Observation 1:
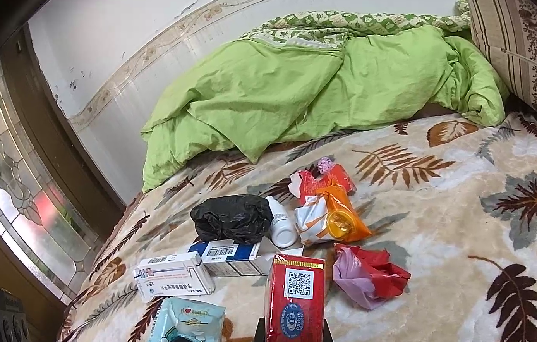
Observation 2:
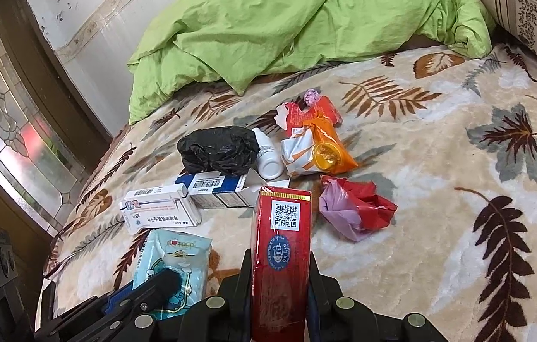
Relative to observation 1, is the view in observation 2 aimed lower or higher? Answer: lower
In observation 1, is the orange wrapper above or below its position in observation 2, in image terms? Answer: below
